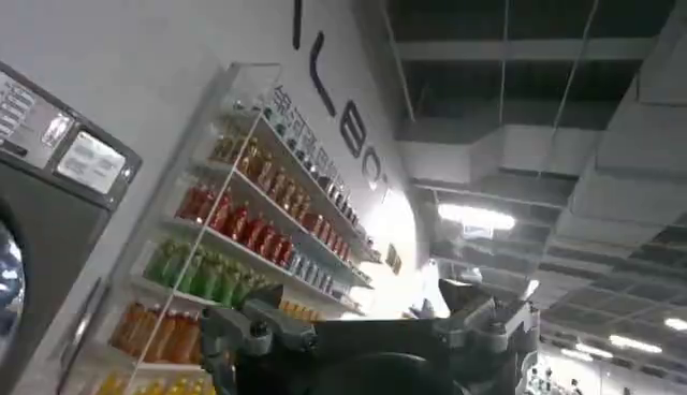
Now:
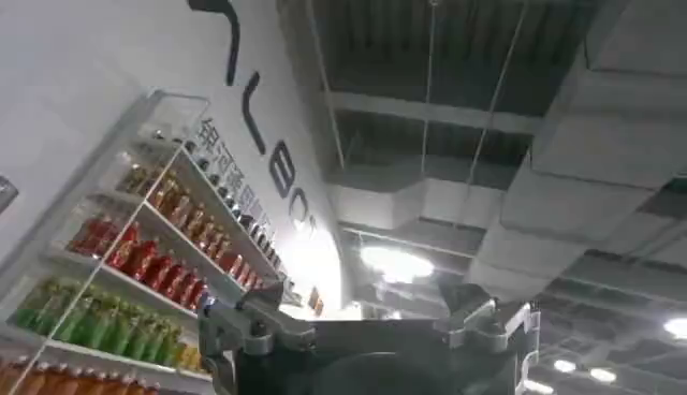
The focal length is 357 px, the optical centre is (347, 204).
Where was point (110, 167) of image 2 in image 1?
[201, 140]
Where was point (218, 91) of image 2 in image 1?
[287, 56]
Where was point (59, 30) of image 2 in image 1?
[147, 16]
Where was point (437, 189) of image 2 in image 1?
[518, 136]
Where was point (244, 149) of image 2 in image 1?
[315, 112]
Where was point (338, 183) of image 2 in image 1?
[410, 139]
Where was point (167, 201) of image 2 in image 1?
[253, 167]
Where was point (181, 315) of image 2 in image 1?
[274, 271]
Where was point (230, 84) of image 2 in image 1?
[297, 47]
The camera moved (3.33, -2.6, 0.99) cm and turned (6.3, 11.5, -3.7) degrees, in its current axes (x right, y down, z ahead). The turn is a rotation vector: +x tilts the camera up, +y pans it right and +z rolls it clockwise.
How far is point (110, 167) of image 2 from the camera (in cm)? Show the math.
Match in image 1: (201, 140)
Lens distortion: small
Corrected for the turn = (201, 140) rotated by (-6.3, -11.5, 3.7) degrees = (116, 163)
Shift in x = 116 - 110 = 6 px, too small to triangulate
Depth ≈ 168.3 cm
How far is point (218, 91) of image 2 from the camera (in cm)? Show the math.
Match in image 1: (287, 56)
Lens distortion: small
Corrected for the turn = (287, 56) rotated by (-6.3, -11.5, 3.7) degrees = (223, 88)
Shift in x = 223 - 218 = 5 px, too small to triangulate
Depth ≈ 243.7 cm
